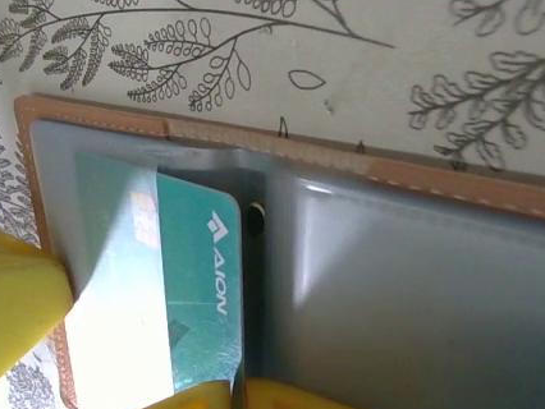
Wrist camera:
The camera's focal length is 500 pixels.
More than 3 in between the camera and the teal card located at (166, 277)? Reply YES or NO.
YES

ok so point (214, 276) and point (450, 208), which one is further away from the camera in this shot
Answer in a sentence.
I think point (214, 276).

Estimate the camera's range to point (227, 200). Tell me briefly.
3.3 in, roughly.

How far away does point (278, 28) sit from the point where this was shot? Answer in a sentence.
The camera is 3.2 in from point (278, 28).

